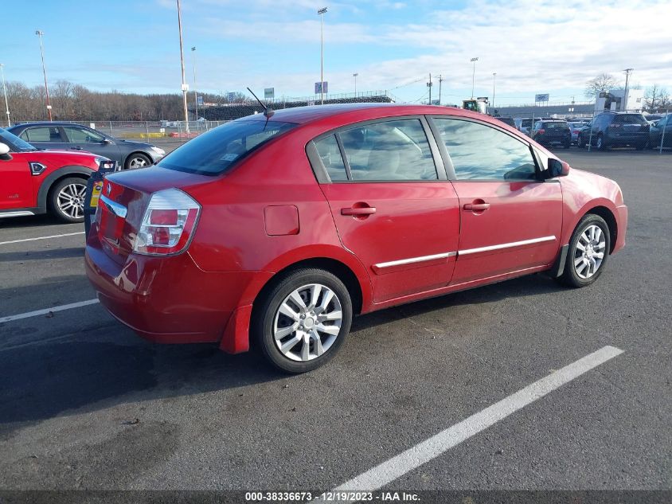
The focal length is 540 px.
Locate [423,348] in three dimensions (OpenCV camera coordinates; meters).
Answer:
(0.65, 0.71, 3.95)

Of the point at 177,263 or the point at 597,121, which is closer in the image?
the point at 177,263

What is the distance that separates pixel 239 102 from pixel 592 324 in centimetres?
7682

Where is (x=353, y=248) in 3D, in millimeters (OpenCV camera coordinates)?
(112, -26, 3531)

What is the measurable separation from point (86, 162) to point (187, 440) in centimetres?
667

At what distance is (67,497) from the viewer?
242cm

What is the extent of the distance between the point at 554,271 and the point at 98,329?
3976 millimetres

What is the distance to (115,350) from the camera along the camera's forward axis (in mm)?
3902

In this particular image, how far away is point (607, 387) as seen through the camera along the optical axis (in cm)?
336

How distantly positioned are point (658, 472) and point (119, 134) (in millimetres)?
46924

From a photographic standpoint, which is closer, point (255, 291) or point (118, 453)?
point (118, 453)

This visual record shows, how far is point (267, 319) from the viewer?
3297 millimetres

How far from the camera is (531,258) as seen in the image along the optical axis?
466 cm

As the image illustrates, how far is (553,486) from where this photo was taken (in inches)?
97.8

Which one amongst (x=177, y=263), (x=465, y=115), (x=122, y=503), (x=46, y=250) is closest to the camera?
(x=122, y=503)

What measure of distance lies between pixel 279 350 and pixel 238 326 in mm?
329

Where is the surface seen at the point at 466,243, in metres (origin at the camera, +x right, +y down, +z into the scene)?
(0.99, -0.07, 4.11)

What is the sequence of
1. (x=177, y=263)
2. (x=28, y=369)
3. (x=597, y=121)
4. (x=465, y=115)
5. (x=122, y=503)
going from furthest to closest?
1. (x=597, y=121)
2. (x=465, y=115)
3. (x=28, y=369)
4. (x=177, y=263)
5. (x=122, y=503)

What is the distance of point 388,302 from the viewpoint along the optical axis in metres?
3.93

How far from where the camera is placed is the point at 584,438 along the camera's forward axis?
2835 mm

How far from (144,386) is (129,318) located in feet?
1.70

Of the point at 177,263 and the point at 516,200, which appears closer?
the point at 177,263

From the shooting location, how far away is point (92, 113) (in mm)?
79275
